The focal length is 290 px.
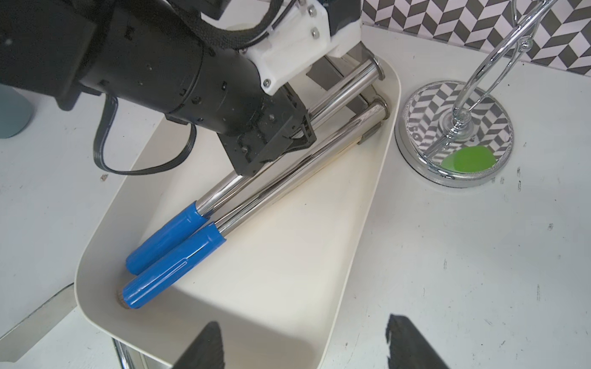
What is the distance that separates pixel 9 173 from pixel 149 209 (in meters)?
0.236

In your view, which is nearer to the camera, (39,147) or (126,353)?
(126,353)

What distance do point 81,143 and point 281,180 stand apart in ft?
1.035

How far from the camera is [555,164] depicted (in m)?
0.399

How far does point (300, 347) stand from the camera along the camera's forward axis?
31.0 centimetres

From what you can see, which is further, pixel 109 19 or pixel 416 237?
pixel 416 237

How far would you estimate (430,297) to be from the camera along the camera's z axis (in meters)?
0.339

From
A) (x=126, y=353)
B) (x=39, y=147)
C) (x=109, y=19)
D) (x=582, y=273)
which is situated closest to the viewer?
(x=109, y=19)

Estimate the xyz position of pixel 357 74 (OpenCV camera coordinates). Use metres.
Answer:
(0.067, -0.114, 0.312)

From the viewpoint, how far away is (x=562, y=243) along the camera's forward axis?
362 millimetres

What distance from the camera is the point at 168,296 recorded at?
33.6 centimetres

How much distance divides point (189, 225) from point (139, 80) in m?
0.207

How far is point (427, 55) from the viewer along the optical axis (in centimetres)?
45.7

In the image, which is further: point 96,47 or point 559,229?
point 559,229

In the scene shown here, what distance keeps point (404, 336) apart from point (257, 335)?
10.43 inches

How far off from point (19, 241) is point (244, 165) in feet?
1.172

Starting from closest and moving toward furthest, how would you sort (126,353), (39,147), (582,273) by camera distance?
(126,353) < (582,273) < (39,147)

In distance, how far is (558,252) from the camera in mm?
359

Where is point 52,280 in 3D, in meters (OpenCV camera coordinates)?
(-0.302, 0.110, 0.342)

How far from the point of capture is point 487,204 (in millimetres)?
378

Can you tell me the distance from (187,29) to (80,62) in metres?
0.059

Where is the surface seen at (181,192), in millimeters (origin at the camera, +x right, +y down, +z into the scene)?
(-153, 9, 374)

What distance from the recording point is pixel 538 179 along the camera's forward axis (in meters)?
0.391
